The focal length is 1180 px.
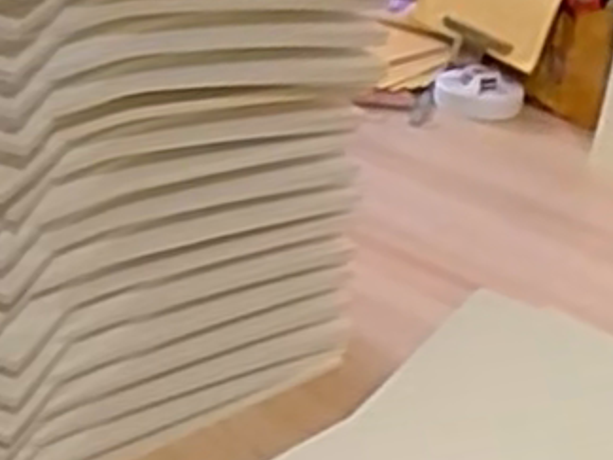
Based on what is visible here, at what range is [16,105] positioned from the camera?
519 millimetres

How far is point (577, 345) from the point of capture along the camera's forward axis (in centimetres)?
59.5

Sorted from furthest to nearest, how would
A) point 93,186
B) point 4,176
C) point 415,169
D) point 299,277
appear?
point 415,169 > point 299,277 > point 93,186 > point 4,176

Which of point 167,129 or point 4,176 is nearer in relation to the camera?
point 4,176

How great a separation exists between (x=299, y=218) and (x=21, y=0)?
0.953ft

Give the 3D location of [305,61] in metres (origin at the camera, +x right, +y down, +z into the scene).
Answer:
(-0.001, -0.096, 0.672)

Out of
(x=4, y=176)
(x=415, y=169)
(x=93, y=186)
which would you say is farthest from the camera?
(x=415, y=169)

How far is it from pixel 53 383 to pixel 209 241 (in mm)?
126

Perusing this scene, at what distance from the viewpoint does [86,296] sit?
62.8cm

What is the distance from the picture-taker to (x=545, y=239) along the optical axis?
3.485 feet

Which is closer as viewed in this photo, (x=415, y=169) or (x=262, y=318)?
(x=262, y=318)

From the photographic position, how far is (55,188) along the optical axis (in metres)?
0.578

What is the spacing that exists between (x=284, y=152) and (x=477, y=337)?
172 millimetres

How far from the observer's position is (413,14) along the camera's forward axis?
136.5cm

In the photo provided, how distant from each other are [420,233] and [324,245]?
0.277m

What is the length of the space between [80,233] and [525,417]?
24.2 cm

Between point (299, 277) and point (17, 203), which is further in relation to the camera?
point (299, 277)

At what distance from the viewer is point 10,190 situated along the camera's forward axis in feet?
1.786

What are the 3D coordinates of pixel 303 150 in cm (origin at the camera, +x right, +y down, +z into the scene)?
(-0.2, -4.8, 71.7)

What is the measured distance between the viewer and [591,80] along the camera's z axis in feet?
4.085

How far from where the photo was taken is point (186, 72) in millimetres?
614

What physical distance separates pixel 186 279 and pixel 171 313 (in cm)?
2.2

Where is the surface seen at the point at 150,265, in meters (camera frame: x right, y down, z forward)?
(-0.088, 0.020, 0.661)
